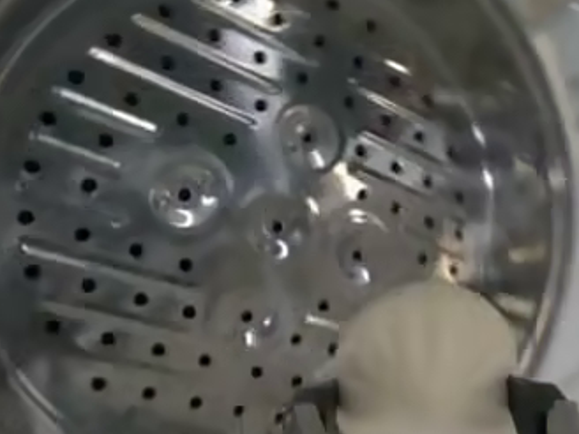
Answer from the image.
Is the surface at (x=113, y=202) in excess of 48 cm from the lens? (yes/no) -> no
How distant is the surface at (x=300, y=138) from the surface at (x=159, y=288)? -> ~10.9 cm
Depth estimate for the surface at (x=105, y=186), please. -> ~30.0 cm
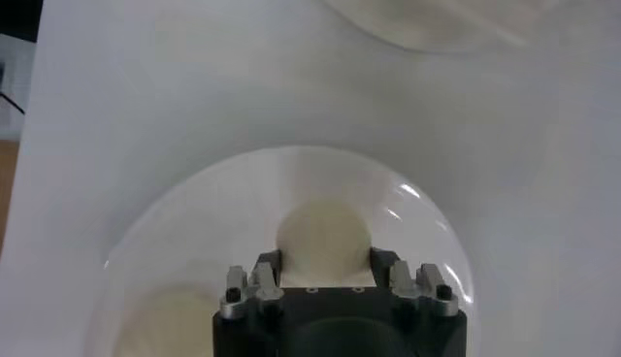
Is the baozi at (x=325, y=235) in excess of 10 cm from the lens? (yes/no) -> yes
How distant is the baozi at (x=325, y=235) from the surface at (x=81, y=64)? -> ~21.3 cm
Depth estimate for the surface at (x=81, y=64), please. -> ~22.9 cm
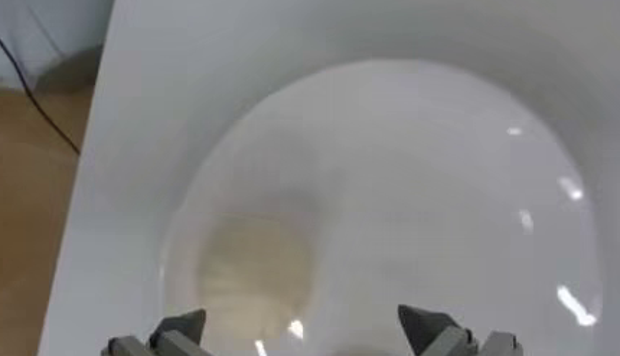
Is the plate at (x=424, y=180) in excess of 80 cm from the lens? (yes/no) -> no
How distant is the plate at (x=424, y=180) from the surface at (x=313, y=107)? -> ~9.4 cm
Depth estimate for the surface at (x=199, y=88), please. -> ~31.8 cm
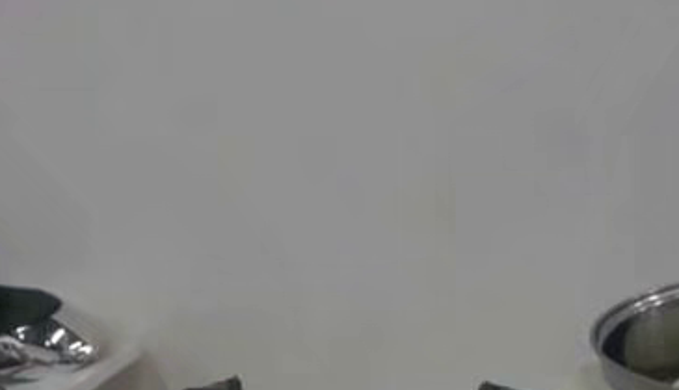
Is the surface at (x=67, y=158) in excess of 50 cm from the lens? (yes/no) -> yes
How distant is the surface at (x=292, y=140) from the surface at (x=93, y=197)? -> ~26.1 cm
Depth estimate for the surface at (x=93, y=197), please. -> ~76.2 cm
